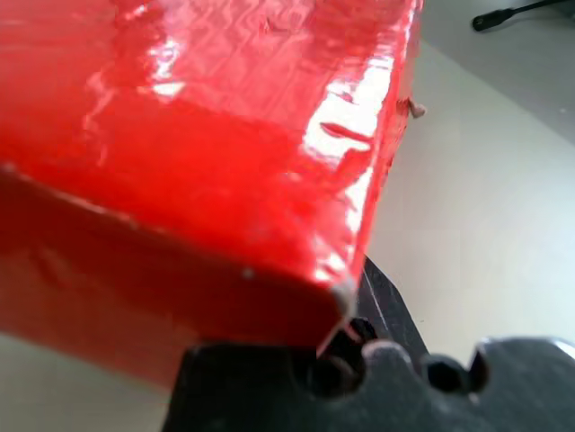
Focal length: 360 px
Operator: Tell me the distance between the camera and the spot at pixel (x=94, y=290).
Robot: 6.8cm.
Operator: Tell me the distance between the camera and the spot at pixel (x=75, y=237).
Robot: 5.8cm.
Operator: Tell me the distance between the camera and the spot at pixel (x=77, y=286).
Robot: 6.9cm.
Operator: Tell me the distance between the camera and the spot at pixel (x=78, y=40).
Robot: 7.7cm.
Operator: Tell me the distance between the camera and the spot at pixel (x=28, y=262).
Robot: 6.8cm.
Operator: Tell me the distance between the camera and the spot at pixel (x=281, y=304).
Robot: 5.6cm.
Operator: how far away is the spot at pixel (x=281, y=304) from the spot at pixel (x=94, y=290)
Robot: 3.8cm.
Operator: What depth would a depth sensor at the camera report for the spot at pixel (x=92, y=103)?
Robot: 6.5cm.
